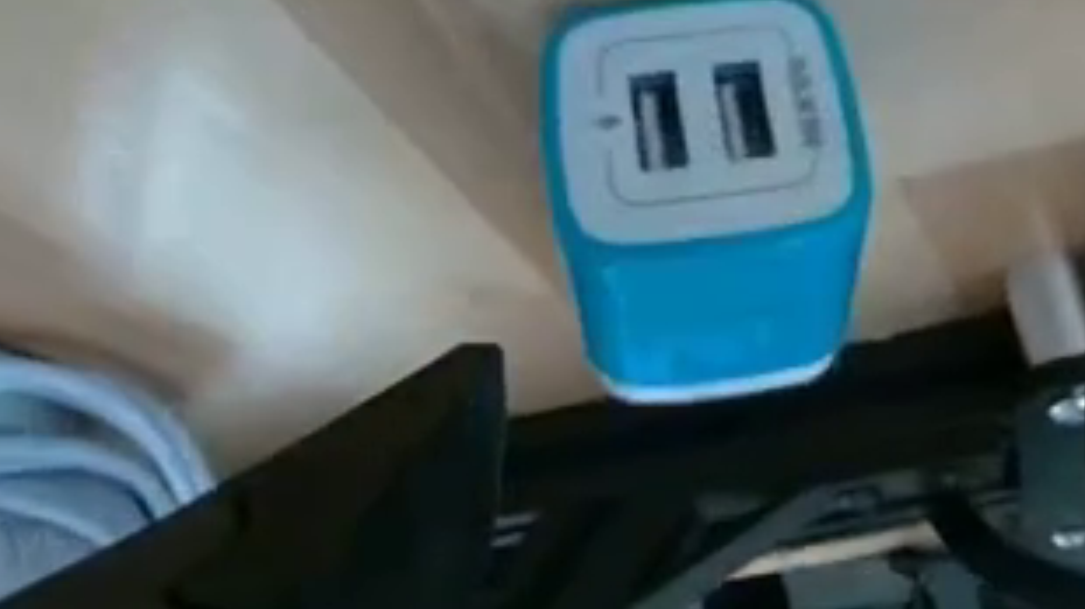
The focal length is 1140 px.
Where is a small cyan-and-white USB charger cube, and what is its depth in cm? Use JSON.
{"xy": [705, 131], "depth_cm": 12.0}
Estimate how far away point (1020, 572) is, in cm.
22.2
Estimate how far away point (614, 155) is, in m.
0.119
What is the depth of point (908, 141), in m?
0.164
